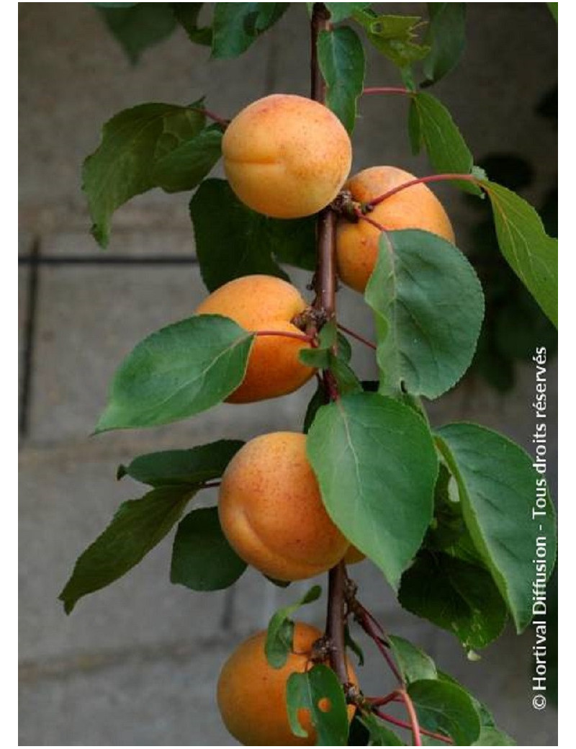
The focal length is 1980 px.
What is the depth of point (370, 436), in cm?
67.9
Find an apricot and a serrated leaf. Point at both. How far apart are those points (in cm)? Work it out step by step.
Apricot: at (278, 509), depth ≈ 68.6 cm
Serrated leaf: at (501, 510), depth ≈ 70.0 cm
Offset across the image ≈ 7.9 cm
Depth offset = 70.0 − 68.6 = 1.4 cm
Total distance = √(offset across the image² + depth offset²) = √(7.9² + 1.4²) = 8.0 cm
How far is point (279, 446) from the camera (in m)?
0.696
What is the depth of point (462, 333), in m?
0.706
